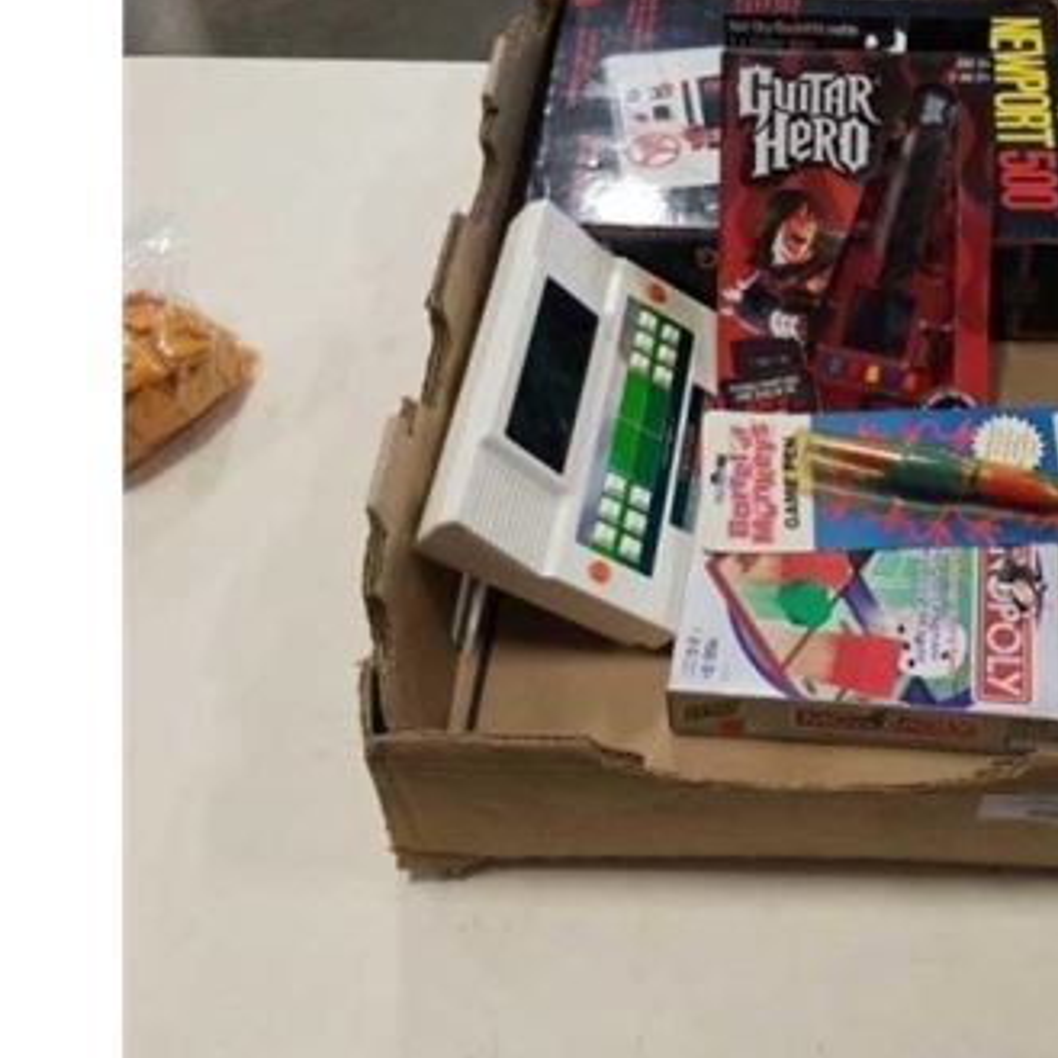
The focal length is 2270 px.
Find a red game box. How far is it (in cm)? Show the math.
Location: (853, 229)
Opposite edges: (844, 406), (863, 53)
Apparent span = √((863 − 844)² + (406 − 53)²) = 354 px
True span ≈ 18.1 cm
Depth = focal length × true span / apparent span = 2270 × 18.1 / 354 = 116.1 cm
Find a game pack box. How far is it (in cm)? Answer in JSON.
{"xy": [676, 123], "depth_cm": 118.6}
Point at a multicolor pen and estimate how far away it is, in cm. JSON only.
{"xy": [934, 477], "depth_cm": 107.9}
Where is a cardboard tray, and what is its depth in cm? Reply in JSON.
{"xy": [606, 699], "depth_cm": 105.1}
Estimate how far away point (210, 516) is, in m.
1.129
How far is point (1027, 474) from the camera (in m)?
1.080
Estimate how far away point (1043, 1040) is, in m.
0.979
